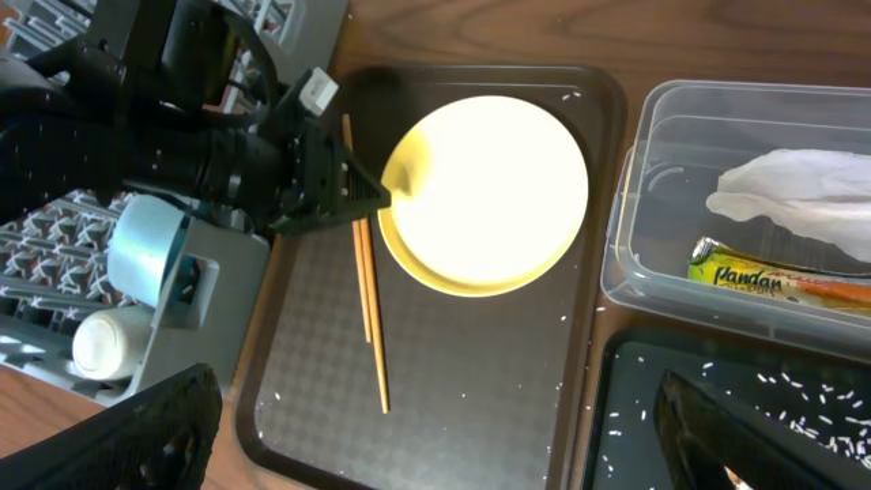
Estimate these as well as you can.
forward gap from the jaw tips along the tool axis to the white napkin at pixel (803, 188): 21.6 cm
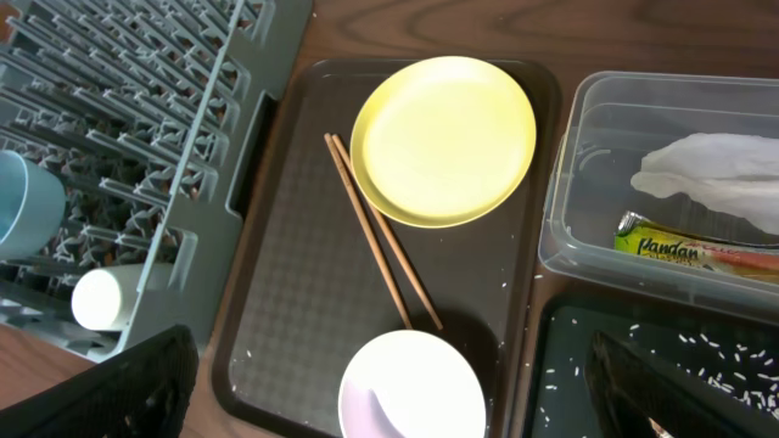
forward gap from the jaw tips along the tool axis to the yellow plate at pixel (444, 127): 34.4 cm
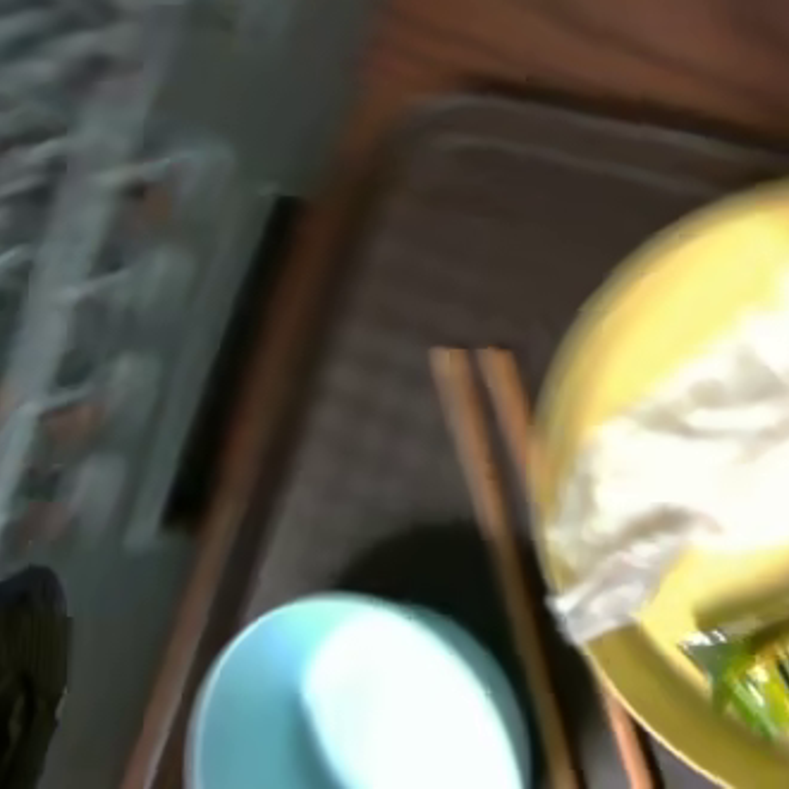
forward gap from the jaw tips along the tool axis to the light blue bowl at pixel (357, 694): 14.3 cm
